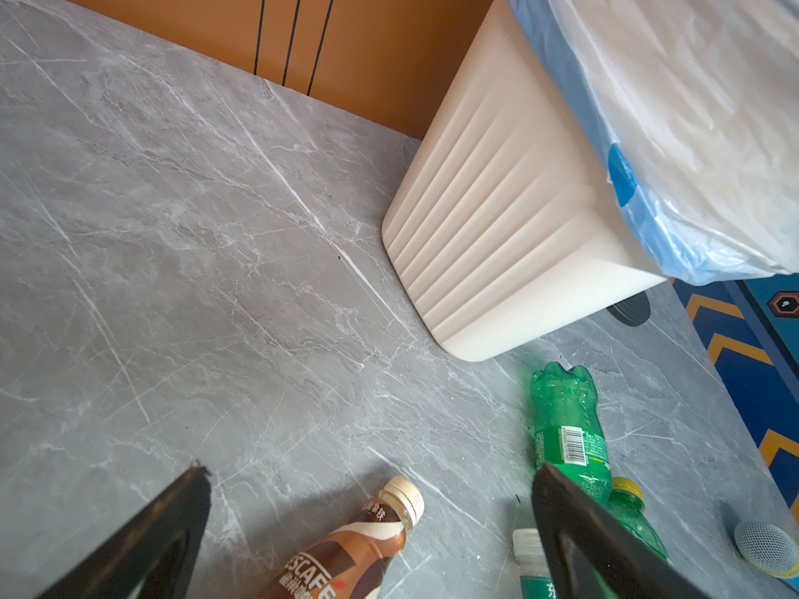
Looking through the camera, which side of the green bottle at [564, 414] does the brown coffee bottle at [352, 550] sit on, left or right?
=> left
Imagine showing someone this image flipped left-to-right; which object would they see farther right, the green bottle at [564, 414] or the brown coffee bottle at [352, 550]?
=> the brown coffee bottle
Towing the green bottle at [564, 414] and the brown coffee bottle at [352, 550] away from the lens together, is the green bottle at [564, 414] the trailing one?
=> no
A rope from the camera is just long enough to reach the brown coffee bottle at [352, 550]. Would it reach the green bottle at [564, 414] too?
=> no
